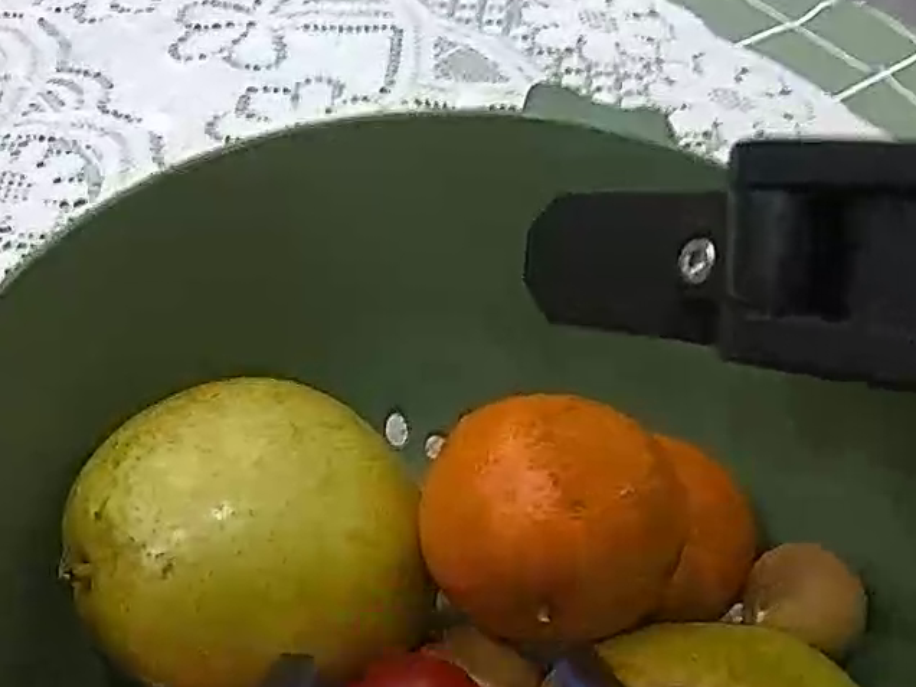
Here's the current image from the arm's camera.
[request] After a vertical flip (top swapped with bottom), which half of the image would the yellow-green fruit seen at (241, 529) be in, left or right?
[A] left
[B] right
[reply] A
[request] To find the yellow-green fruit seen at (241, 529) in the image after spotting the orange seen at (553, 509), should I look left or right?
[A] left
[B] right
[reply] A
